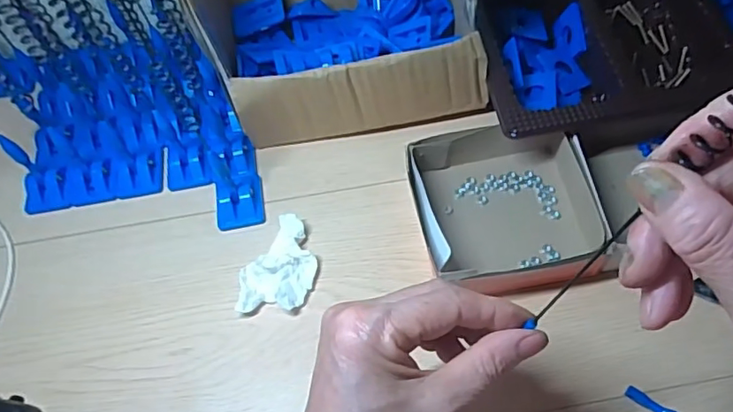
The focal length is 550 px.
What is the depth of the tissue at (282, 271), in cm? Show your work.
Edge pixels: (305, 223), (238, 314)
Actual size ≈ 8.0 cm
Size in the image = √((305 − 238)² + (314 − 223)²) = 113 px
Distance from the camera = focal length × actual size / size in the image = 550 × 8.0 / 113 = 38.9 cm
